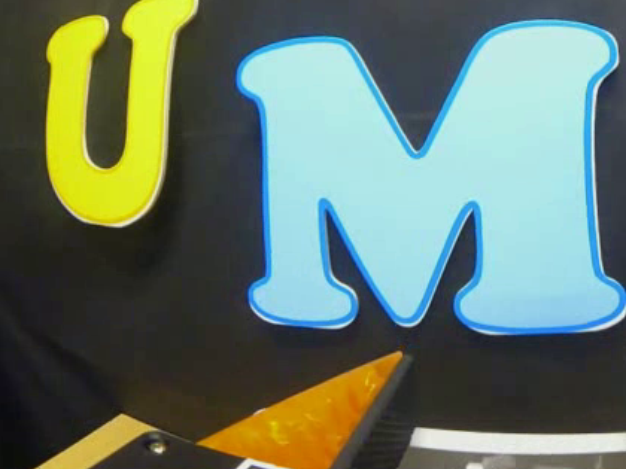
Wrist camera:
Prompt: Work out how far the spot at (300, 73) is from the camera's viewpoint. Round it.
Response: 0.40 m.

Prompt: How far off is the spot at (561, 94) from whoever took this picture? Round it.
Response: It's 0.31 m away.

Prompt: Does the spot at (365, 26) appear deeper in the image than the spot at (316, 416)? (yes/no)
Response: yes

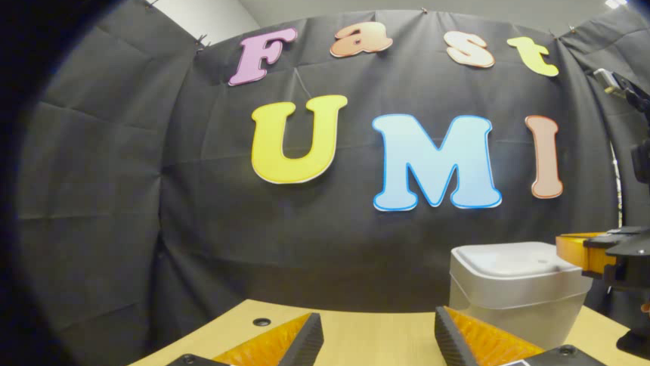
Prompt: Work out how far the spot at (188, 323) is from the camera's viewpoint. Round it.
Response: 0.91 m.

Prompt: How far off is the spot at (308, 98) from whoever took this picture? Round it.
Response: It's 0.90 m away.

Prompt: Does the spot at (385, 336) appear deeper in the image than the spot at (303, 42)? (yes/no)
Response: no

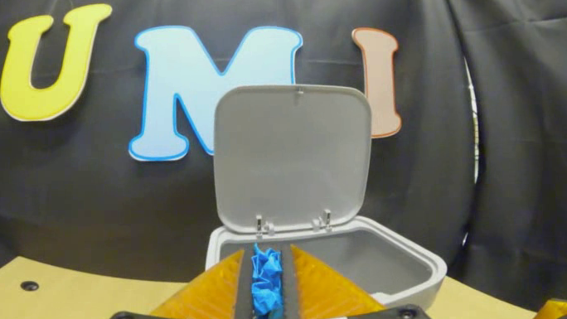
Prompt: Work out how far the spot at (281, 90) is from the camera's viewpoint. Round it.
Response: 0.34 m.

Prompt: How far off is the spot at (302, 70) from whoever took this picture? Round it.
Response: It's 0.65 m away.

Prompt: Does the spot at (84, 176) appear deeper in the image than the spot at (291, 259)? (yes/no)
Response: yes

